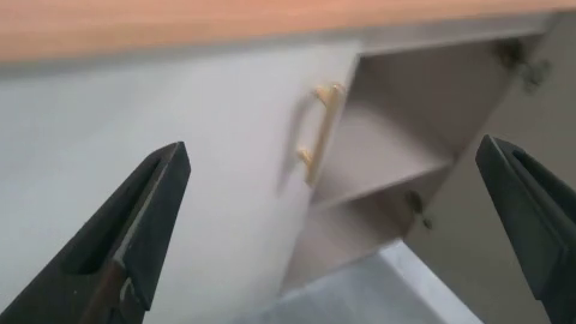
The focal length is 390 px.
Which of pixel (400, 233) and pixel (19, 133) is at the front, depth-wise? pixel (19, 133)
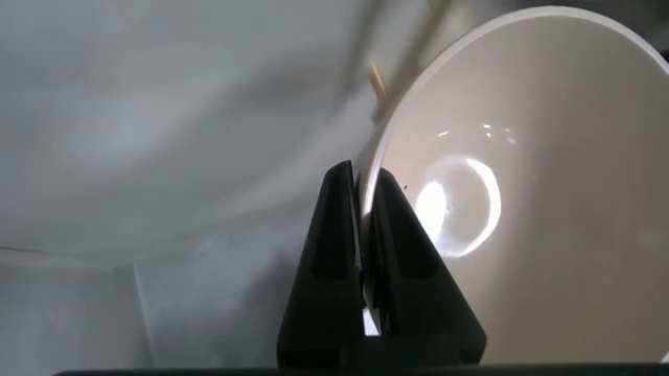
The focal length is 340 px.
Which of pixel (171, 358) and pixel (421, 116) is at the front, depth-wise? pixel (421, 116)
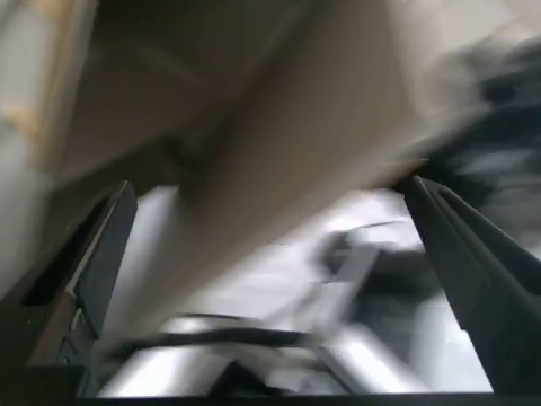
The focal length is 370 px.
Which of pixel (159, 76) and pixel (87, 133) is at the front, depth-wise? pixel (87, 133)
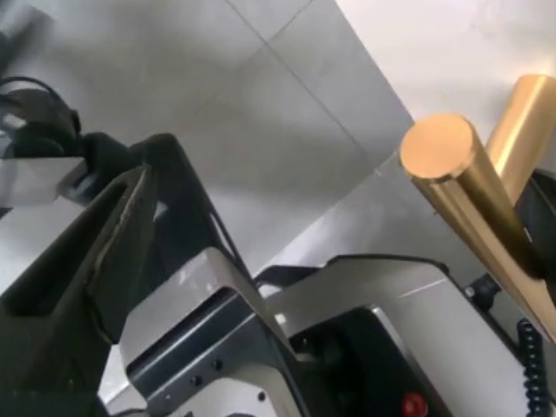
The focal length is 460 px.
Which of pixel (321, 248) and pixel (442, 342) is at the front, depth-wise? pixel (442, 342)
